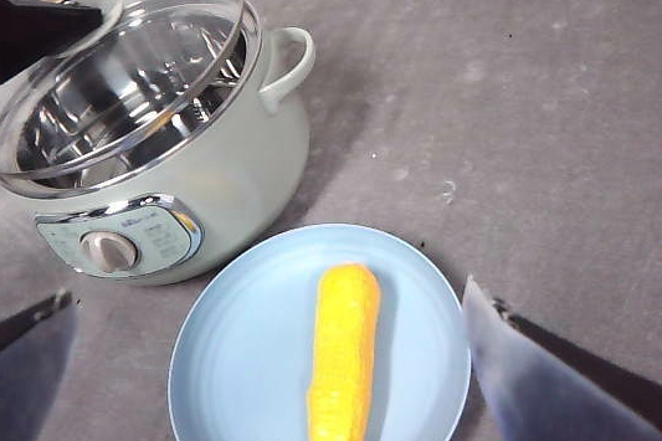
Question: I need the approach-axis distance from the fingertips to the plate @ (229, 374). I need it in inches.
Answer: approx. 8.1in

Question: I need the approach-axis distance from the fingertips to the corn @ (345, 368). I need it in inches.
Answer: approx. 6.3in

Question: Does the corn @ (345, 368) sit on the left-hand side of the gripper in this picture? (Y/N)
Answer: N

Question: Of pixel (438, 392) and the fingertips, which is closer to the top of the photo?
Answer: the fingertips

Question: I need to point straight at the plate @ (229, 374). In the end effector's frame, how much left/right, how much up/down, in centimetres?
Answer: left by 3.1cm, down by 18.5cm

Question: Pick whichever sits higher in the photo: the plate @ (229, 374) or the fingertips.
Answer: the fingertips

